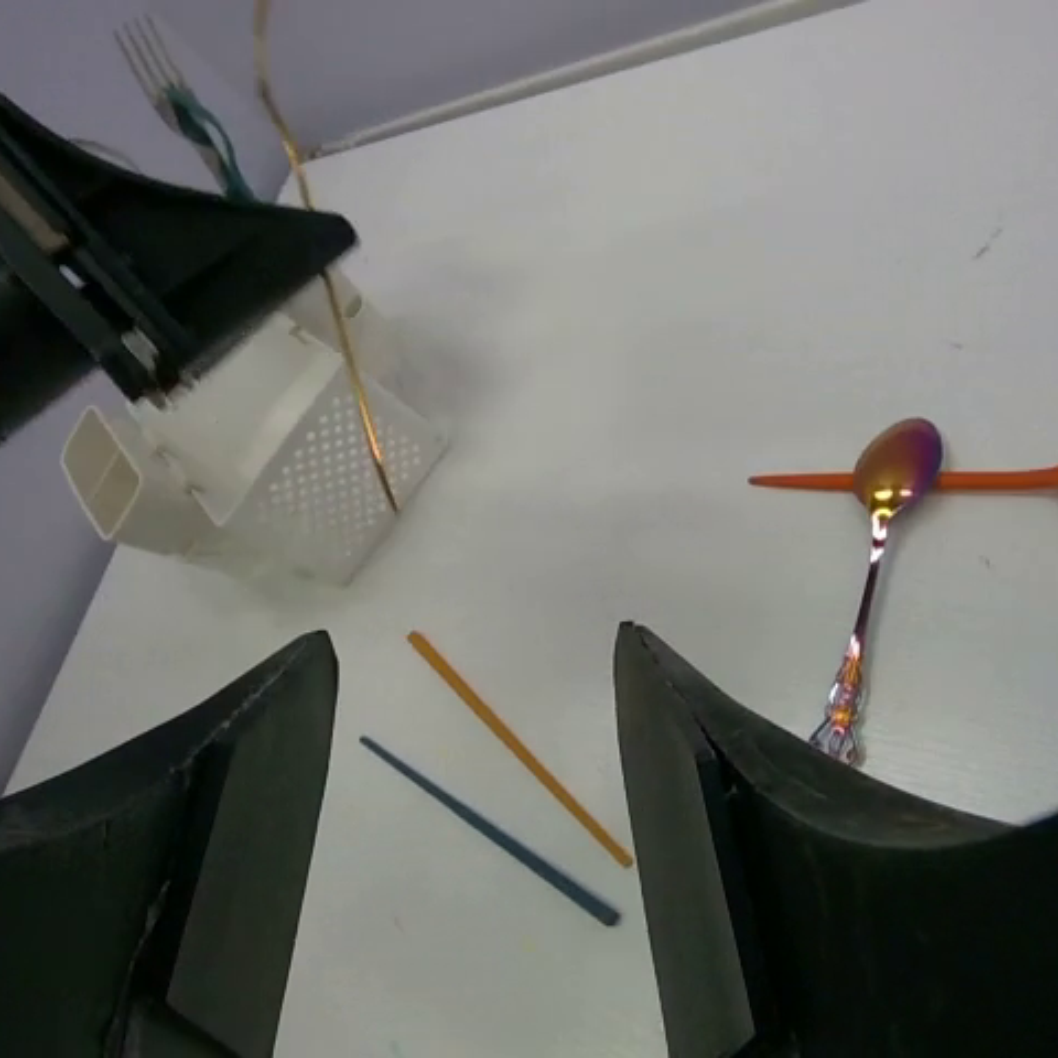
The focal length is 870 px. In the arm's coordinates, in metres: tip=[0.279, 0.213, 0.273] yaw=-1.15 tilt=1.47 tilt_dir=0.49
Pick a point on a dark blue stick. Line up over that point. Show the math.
Dark blue stick: pixel (605, 913)
Spot straight below the gripper: (873, 884)
Offset right in the picture ≈ -0.112 m
Offset up in the picture ≈ 0.002 m
Picture right, in the arm's axes = (cos(yaw), sin(yaw)) = (cos(-1.15), sin(-1.15)) = (0.408, -0.913)
Picture up, in the arm's axes = (-sin(yaw), cos(yaw)) = (0.913, 0.408)
Move = offset right × picture right + offset up × picture up = -0.112 × (0.408, -0.913) + 0.002 × (0.913, 0.408) = (-0.044, 0.103) m
New position = tip + move = (0.279, 0.213) + (-0.044, 0.103) = (0.235, 0.316) m
Distance to move = √((-0.044)² + 0.103²) = 0.112 m
Lined up to begin with (within 0.02 m)? 0.112 ≥ 0.02, so no
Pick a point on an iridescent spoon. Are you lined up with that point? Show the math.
Iridescent spoon: pixel (900, 463)
Spot straight below the gripper: (873, 884)
Offset right in the picture ≈ 0.054 m
Offset up in the picture ≈ 0.158 m
Picture right, in the arm's axes = (cos(yaw), sin(yaw)) = (cos(-1.15), sin(-1.15)) = (0.408, -0.913)
Picture up, in the arm's axes = (-sin(yaw), cos(yaw)) = (0.913, 0.408)
Move = offset right × picture right + offset up × picture up = 0.054 × (0.408, -0.913) + 0.158 × (0.913, 0.408) = (0.166, 0.015) m
New position = tip + move = (0.279, 0.213) + (0.166, 0.015) = (0.445, 0.228) m
Distance to move = √(0.166² + 0.015²) = 0.167 m
Lined up (within 0.02 m)? 0.167 ≥ 0.02, so no
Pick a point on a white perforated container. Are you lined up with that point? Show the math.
White perforated container: pixel (320, 508)
Spot straight below the gripper: (873, 884)
Offset right in the picture ≈ -0.245 m
Offset up in the picture ≈ 0.229 m
Picture right, in the arm's axes = (cos(yaw), sin(yaw)) = (cos(-1.15), sin(-1.15)) = (0.408, -0.913)
Picture up, in the arm's axes = (-sin(yaw), cos(yaw)) = (0.913, 0.408)
Move = offset right × picture right + offset up × picture up = -0.245 × (0.408, -0.913) + 0.229 × (0.913, 0.408) = (0.109, 0.317) m
New position = tip + move = (0.279, 0.213) + (0.109, 0.317) = (0.388, 0.530) m
Distance to move = √(0.109² + 0.317²) = 0.335 m
Lined up (within 0.02 m)? 0.335 ≥ 0.02, so no
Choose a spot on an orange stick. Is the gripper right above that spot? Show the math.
Orange stick: pixel (424, 649)
Spot straight below the gripper: (873, 884)
Offset right in the picture ≈ -0.210 m
Offset up in the picture ≈ 0.150 m
Picture right, in the arm's axes = (cos(yaw), sin(yaw)) = (cos(-1.15), sin(-1.15)) = (0.408, -0.913)
Picture up, in the arm's axes = (-sin(yaw), cos(yaw)) = (0.913, 0.408)
Move = offset right × picture right + offset up × picture up = -0.210 × (0.408, -0.913) + 0.150 × (0.913, 0.408) = (0.051, 0.253) m
New position = tip + move = (0.279, 0.213) + (0.051, 0.253) = (0.330, 0.466) m
Distance to move = √(0.051² + 0.253²) = 0.258 m
Lined up (within 0.02 m)? 0.258 ≥ 0.02, so no
